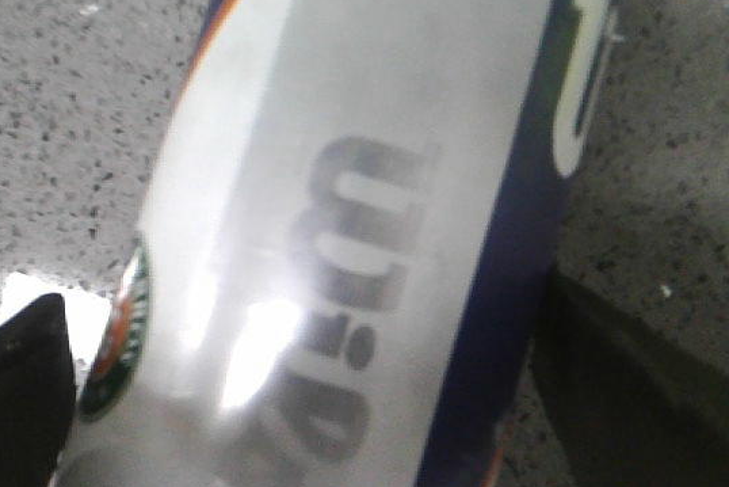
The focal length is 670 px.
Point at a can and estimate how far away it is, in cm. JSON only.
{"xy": [325, 308], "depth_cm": 9.1}
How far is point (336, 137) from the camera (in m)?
0.094
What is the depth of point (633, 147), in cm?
16.0
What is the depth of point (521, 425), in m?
0.156
